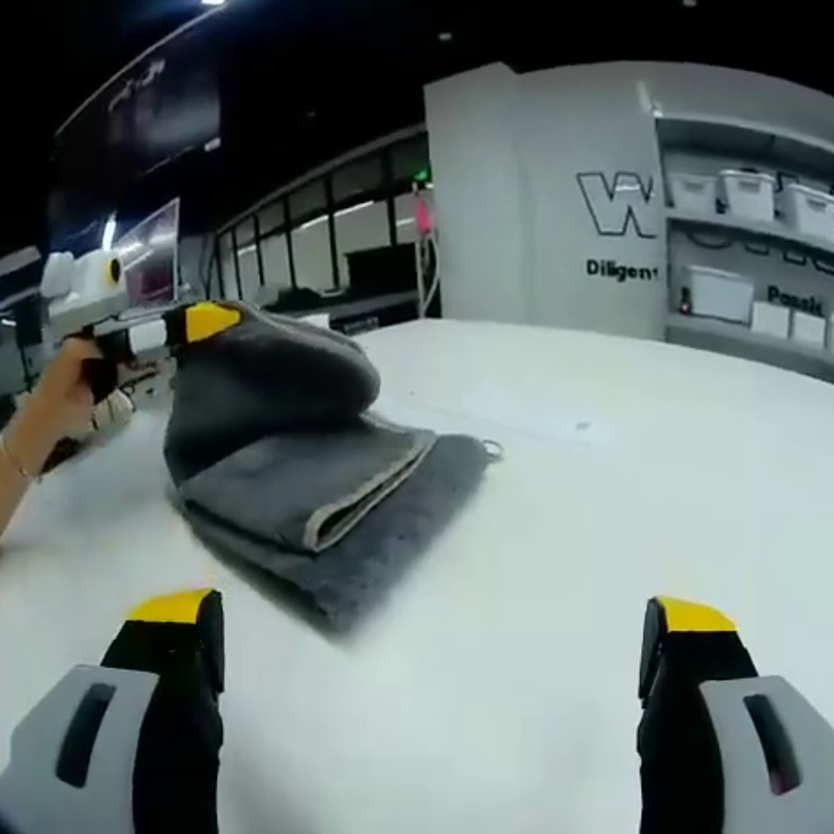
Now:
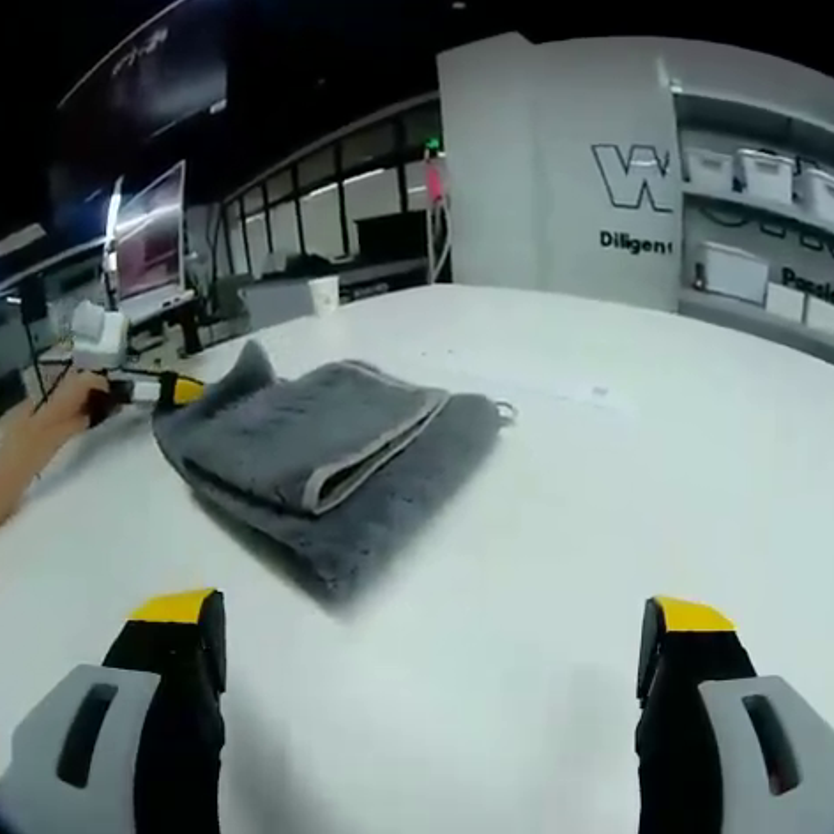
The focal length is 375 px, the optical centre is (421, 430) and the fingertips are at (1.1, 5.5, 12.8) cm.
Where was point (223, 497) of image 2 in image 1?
[225, 536]
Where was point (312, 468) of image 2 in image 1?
[311, 508]
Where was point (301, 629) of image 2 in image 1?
[302, 655]
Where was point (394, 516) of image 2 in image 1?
[389, 552]
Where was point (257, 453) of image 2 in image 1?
[257, 495]
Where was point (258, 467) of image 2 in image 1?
[259, 508]
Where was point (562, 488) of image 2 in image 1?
[547, 522]
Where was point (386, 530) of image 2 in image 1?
[381, 566]
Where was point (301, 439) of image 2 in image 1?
[298, 481]
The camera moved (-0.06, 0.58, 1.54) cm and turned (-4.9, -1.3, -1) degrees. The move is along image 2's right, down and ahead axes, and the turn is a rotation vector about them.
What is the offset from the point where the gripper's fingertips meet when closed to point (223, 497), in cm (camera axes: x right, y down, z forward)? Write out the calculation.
In image 1: (225, 536)
Lens distortion: too large to triangulate
Depth by eye ≈ 20.1 cm
Right of the camera ≈ -12.0 cm
Down from the camera ≈ 4.1 cm
Offset = (right, down, depth) − fingertips = (-12.0, 4.1, 20.1) − (1.1, 5.5, 12.8) = (-13.1, -1.4, 7.3) cm
Between the fingers? no
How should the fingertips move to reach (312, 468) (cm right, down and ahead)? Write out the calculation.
In image 1: (311, 508)
Lens distortion: small
With the camera's turn undone = (311, 508) rotated by (4.9, 1.3, 1) degrees = (321, 473)
Disparity in x = 321 − 312 = 9 px, too small to triangulate
Depth by eye ≈ 17.6 cm
Right of the camera ≈ -5.3 cm
Down from the camera ≈ 1.8 cm
Offset = (right, down, depth) − fingertips = (-5.3, 1.8, 17.6) − (1.1, 5.5, 12.8) = (-6.4, -3.7, 4.8) cm
Between the fingers? no
